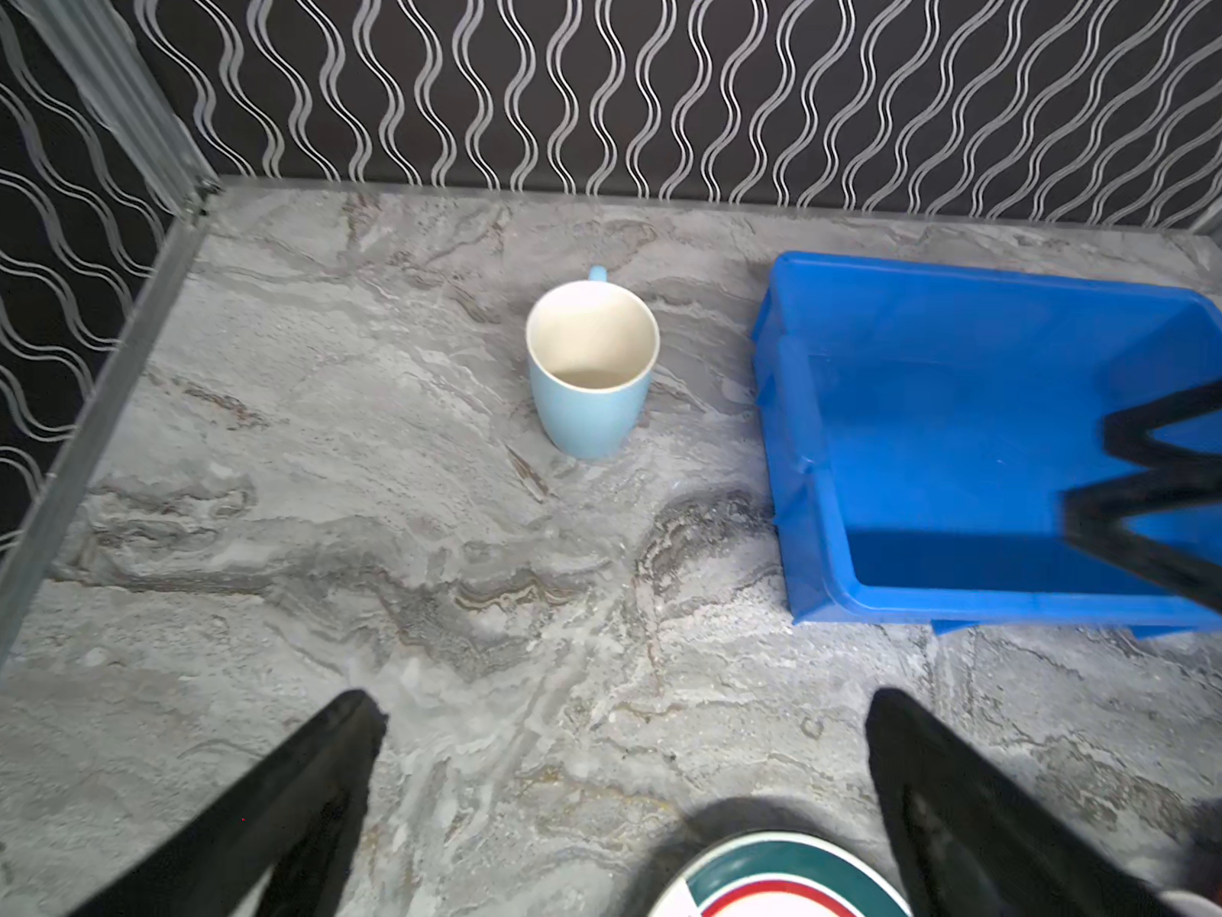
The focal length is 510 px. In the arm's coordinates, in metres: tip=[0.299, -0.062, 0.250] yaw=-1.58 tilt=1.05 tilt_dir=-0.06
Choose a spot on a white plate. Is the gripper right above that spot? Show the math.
White plate: at (771, 873)
Spot straight below the gripper: (580, 770)
Gap right in the image ≈ 0.100 m
Gap up in the image ≈ -0.044 m
Image right, in the arm's axes = (cos(yaw), sin(yaw)) = (cos(-1.58), sin(-1.58)) = (-0.009, -1.000)
Image up, in the arm's axes = (-sin(yaw), cos(yaw)) = (1.000, -0.009)
Move = gap right × image right + gap up × image up = 0.100 × (-0.009, -1.000) + (-0.044) × (1.000, -0.009) = (-0.045, -0.100) m
Target = tip + move = (0.299, -0.062) + (-0.045, -0.100) = (0.254, -0.162) m
Distance to move = √((-0.045)² + (-0.100)²) = 0.110 m
Lined up (within 0.02 m)? 0.110 ≥ 0.02, so no
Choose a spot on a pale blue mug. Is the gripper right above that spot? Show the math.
Pale blue mug: at (593, 338)
Spot straight below the gripper: (580, 770)
Gap right in the image ≈ -0.001 m
Gap up in the image ≈ 0.243 m
Image right, in the arm's axes = (cos(yaw), sin(yaw)) = (cos(-1.58), sin(-1.58)) = (-0.009, -1.000)
Image up, in the arm's axes = (-sin(yaw), cos(yaw)) = (1.000, -0.009)
Move = gap right × image right + gap up × image up = -0.001 × (-0.009, -1.000) + 0.243 × (1.000, -0.009) = (0.243, -0.001) m
Target = tip + move = (0.299, -0.062) + (0.243, -0.001) = (0.542, -0.063) m
Distance to move = √(0.243² + (-0.001)²) = 0.243 m
Lined up (within 0.02 m)? 0.243 ≥ 0.02, so no
